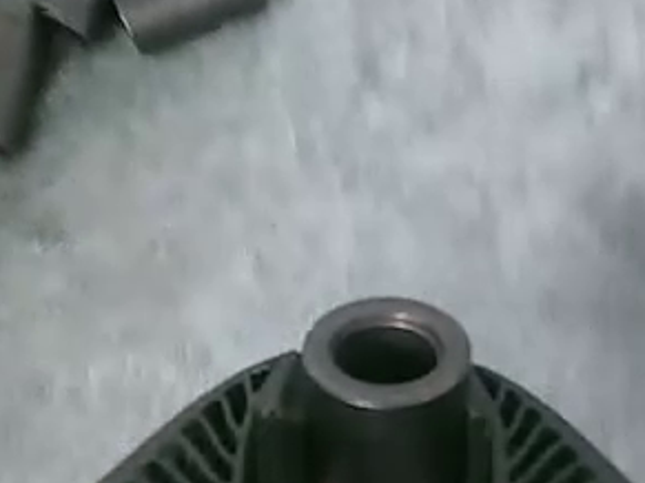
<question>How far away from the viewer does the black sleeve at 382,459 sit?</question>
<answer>11.7 cm</answer>
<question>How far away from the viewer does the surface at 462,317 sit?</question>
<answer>22.8 cm</answer>
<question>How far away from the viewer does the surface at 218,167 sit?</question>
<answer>25.1 cm</answer>
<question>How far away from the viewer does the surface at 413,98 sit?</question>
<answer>24.5 cm</answer>
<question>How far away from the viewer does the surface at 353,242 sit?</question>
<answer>23.9 cm</answer>
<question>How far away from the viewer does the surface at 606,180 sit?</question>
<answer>22.9 cm</answer>
